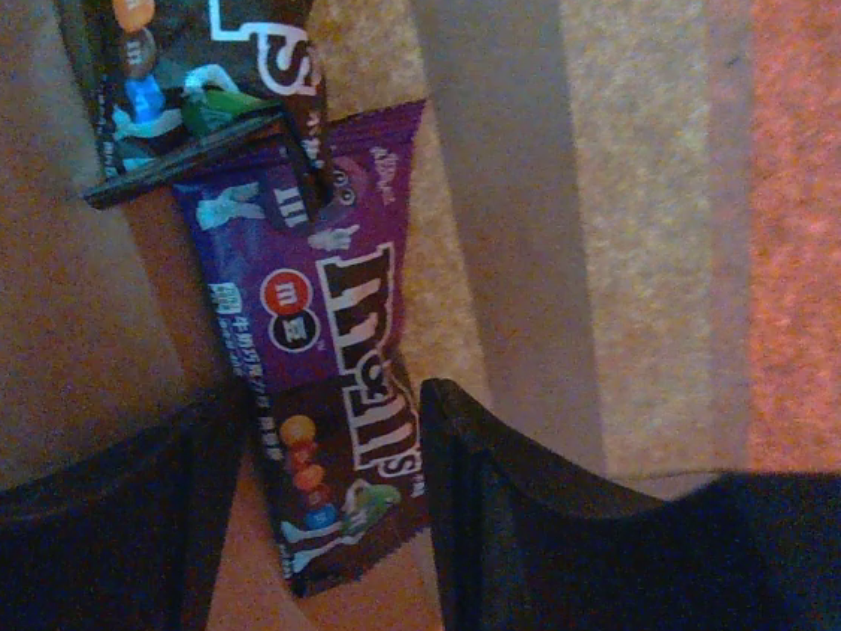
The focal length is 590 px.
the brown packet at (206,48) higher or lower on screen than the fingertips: Higher.
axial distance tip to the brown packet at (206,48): 1.8 cm.
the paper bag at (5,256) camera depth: 10.0 cm.
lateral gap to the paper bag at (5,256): Left by 5.4 cm.
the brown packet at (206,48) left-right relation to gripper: Left.
